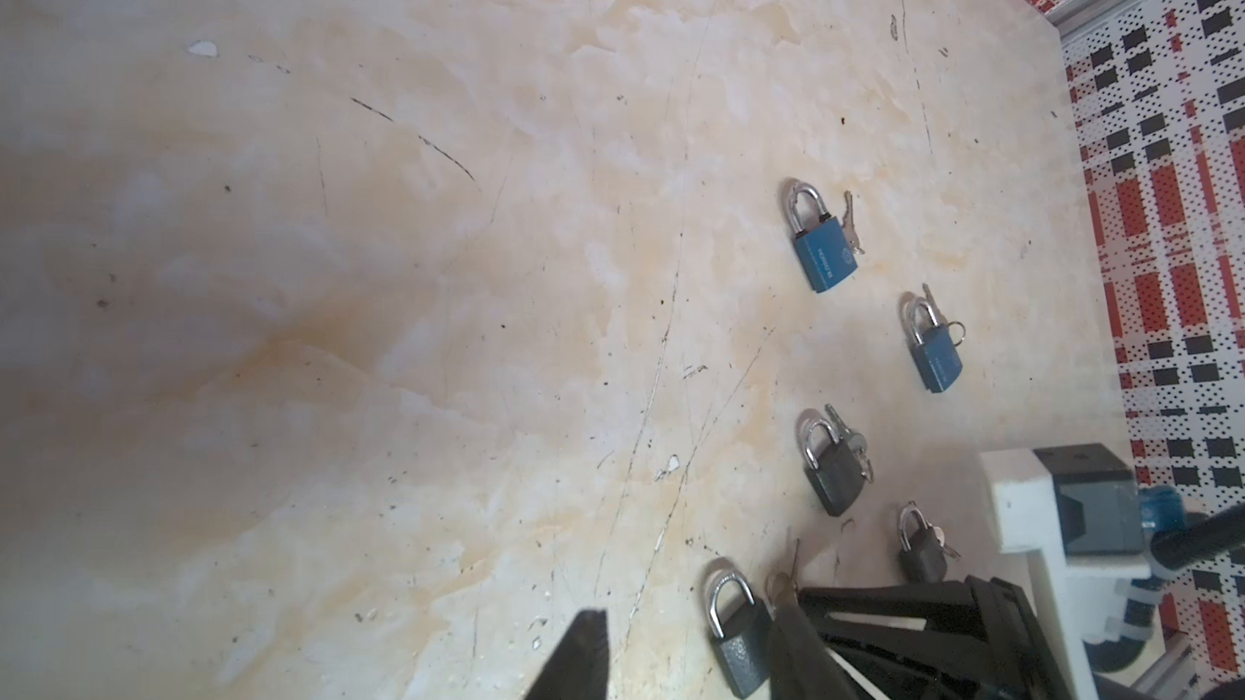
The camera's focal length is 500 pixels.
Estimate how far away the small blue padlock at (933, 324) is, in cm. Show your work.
Real size ≈ 7.8 cm
Edge pixels: (924, 283), (948, 387)
Apparent size = sqrt((948 - 924)^2 + (387 - 283)^2) = 107 px
Distance = focal length * real size / apparent size = 500 * 7.8 / 107 = 36.4 cm
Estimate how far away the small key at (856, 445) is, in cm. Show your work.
Real size ≈ 4.9 cm
Edge pixels: (833, 407), (873, 471)
Apparent size = sqrt((873 - 833)^2 + (471 - 407)^2) = 75 px
Distance = focal length * real size / apparent size = 500 * 4.9 / 75 = 32.7 cm
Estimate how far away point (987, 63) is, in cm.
50.0
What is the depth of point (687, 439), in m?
0.245
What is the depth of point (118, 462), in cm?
14.1
